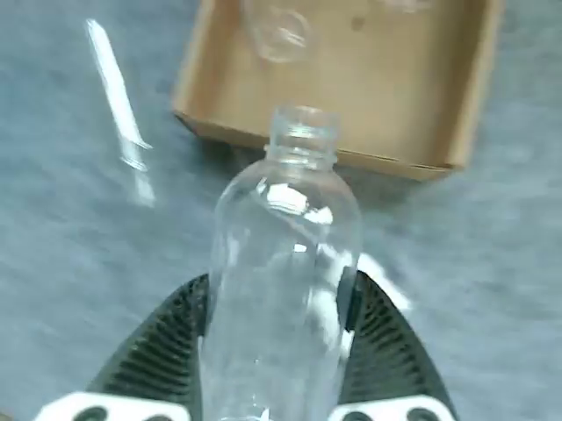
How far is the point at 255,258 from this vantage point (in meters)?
0.12

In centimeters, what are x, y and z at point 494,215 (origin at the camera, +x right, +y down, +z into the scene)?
(11.6, 0.3, 22.7)

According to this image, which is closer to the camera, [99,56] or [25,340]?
[25,340]

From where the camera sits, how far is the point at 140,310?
9.45 inches

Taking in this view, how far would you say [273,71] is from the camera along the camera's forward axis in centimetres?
25.3

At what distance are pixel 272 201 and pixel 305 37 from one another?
177 mm

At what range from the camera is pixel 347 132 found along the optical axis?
0.24 m

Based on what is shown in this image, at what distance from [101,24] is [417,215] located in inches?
9.77

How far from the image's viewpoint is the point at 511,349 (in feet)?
0.71

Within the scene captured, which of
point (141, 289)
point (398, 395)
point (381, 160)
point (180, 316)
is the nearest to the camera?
point (398, 395)

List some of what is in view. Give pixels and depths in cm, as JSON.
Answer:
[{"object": "open bottle", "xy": [285, 246], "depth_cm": 11.8}]

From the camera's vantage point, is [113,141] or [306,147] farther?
[113,141]

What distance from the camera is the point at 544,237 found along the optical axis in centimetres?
22.3

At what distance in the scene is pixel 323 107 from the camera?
0.25 meters

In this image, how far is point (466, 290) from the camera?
0.732 ft

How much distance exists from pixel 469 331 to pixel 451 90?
0.14 m

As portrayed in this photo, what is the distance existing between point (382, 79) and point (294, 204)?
0.528ft

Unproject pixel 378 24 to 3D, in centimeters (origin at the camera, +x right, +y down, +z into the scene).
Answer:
(5.5, -11.7, 24.9)
